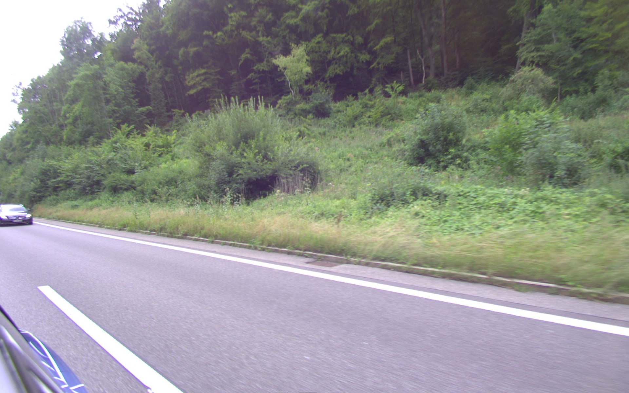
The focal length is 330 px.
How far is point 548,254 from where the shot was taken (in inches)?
219

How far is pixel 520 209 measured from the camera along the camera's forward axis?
8.22m

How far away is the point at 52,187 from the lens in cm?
3764

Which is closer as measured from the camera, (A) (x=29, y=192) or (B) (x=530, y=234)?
(B) (x=530, y=234)

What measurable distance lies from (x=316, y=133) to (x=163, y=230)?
1106 inches

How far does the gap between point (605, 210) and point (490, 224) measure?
242 cm

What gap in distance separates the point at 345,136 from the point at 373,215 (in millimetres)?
30662

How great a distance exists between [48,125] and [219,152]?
189 ft

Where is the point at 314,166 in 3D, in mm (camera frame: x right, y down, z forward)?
(406, -2152, 24780)

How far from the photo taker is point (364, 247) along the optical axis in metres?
7.76

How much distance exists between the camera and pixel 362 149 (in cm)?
3326

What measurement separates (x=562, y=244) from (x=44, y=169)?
49365 mm

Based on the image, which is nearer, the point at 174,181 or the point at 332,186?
the point at 332,186

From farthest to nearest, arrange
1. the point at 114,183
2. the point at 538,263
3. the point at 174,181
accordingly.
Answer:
the point at 114,183
the point at 174,181
the point at 538,263

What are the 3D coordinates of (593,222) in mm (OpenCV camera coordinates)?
(6394, 589, 7353)

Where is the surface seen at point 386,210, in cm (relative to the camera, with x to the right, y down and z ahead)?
(261, 49, 1110)

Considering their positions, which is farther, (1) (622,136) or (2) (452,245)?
(1) (622,136)

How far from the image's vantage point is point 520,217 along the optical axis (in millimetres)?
7958

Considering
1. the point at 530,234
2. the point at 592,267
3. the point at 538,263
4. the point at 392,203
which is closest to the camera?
the point at 592,267

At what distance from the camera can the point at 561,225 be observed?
6664 mm

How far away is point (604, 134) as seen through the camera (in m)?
19.4

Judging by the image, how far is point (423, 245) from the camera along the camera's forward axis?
694 cm

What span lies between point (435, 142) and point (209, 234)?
62.7 feet
